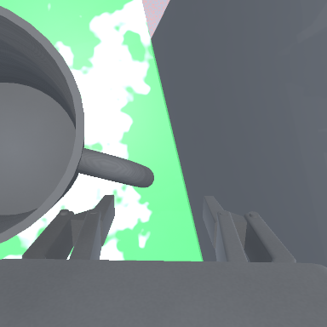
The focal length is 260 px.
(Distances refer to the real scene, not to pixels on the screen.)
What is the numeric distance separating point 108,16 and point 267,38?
39.4cm

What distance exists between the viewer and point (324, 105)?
405 mm

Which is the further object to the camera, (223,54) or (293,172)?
(223,54)

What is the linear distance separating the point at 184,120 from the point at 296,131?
46.6 cm

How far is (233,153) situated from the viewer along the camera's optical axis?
661 millimetres

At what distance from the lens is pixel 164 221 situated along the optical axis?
18.3 centimetres

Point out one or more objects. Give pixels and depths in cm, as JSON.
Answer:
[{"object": "mug", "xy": [7, 129], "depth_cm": 15.3}]

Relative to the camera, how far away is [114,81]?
0.178 metres

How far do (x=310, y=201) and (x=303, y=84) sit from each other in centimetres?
20.3

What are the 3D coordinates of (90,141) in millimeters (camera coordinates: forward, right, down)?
(171, -48, -15)

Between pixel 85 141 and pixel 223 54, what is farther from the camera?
pixel 223 54

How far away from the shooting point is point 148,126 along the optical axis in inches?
7.23

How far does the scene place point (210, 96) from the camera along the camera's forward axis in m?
0.701

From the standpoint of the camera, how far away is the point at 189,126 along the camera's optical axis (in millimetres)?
866

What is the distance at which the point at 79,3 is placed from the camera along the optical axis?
0.174 meters

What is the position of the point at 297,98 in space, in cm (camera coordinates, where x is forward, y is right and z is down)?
(44.7, 22.6, -11.0)

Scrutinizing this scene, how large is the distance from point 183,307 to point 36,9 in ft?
0.622

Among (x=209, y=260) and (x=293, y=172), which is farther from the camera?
(x=209, y=260)
